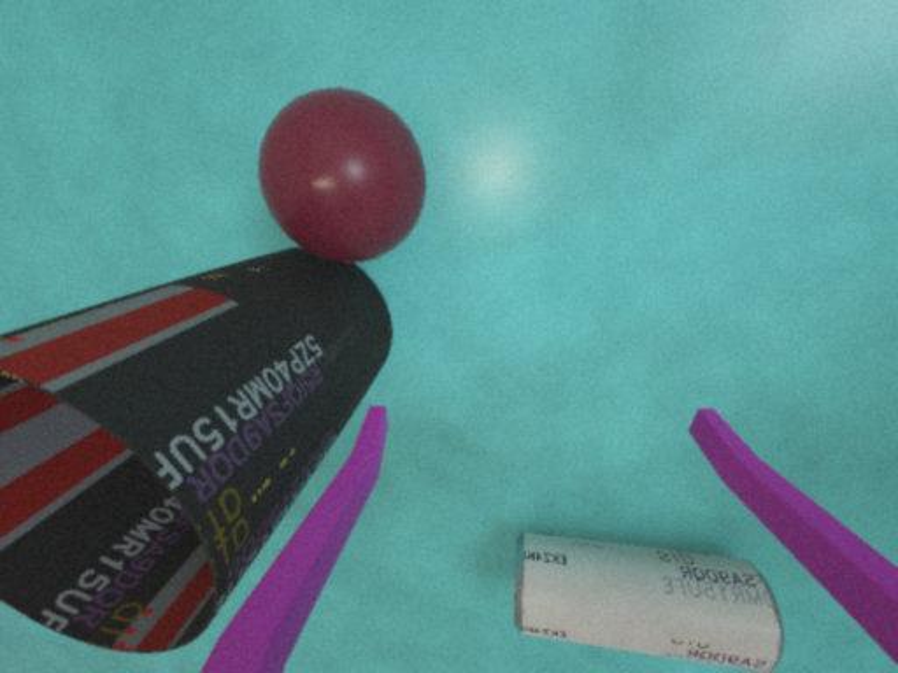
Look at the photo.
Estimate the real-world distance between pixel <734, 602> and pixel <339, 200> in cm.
Around 27.0 centimetres.

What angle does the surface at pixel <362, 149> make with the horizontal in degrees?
Around 39 degrees.

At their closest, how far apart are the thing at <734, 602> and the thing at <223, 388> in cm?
Around 13.0 centimetres.

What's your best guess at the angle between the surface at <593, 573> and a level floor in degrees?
Around 70 degrees.

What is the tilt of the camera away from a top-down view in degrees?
Around 25 degrees.

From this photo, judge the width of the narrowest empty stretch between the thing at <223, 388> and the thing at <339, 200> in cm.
Around 0.9 centimetres.

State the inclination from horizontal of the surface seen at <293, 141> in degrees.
Around 26 degrees.

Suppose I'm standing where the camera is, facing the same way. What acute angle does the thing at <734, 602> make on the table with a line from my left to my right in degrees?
Around 2 degrees.

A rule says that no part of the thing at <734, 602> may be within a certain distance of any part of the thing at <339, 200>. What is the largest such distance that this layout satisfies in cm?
Around 18.6 centimetres.

